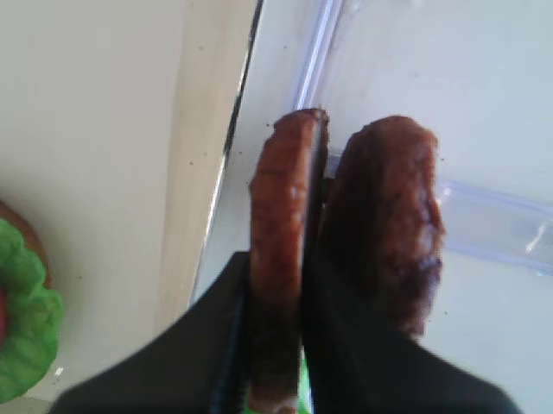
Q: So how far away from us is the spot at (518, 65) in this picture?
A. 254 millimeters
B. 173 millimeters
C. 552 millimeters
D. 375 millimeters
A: B. 173 millimeters
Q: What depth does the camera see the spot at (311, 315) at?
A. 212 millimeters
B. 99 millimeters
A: B. 99 millimeters
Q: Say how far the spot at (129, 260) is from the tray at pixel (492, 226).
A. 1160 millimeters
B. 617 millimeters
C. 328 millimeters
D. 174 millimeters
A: D. 174 millimeters
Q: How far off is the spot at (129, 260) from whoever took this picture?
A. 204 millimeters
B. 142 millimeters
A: A. 204 millimeters
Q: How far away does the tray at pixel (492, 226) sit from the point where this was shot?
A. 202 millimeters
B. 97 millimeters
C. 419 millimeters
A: A. 202 millimeters
